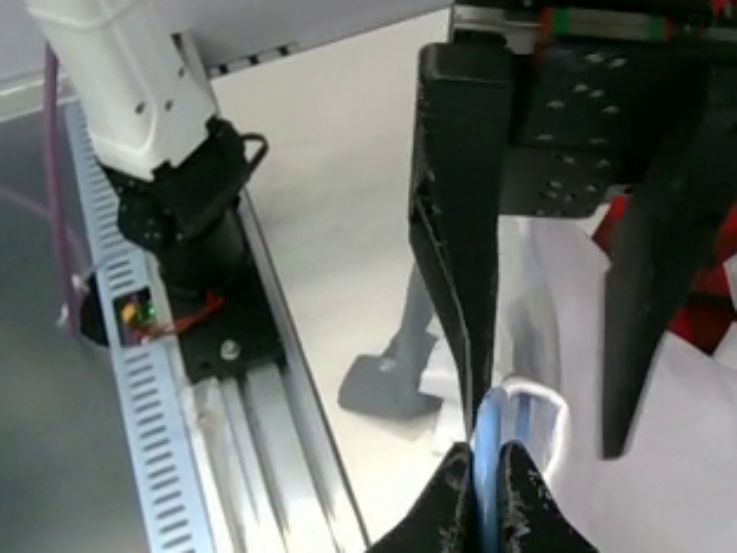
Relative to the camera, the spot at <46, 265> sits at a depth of 77.1 centimeters.
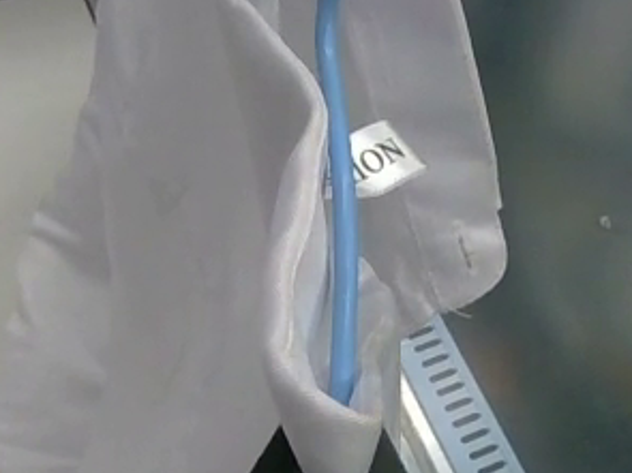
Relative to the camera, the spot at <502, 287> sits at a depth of 55.2 centimeters.
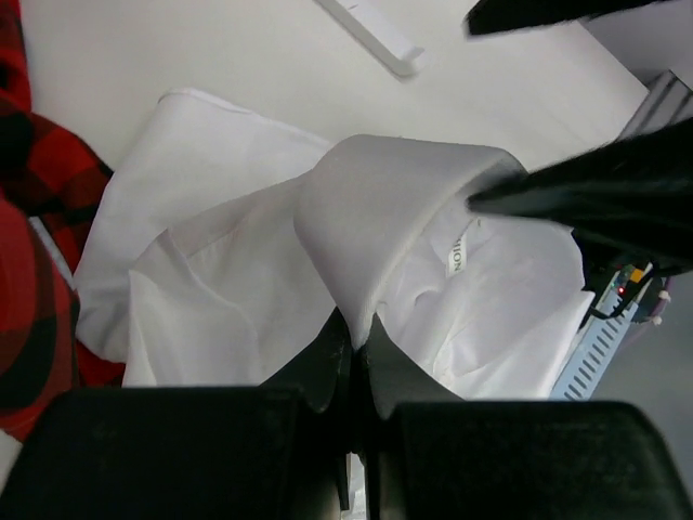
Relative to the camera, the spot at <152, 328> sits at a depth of 26.4 centimeters.
